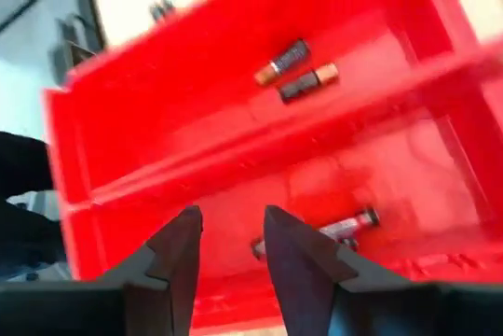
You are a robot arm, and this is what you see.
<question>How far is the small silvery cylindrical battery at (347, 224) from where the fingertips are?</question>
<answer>About 153mm.</answer>
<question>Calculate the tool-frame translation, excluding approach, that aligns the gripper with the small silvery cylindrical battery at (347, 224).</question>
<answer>95mm to the right and 64mm down.</answer>
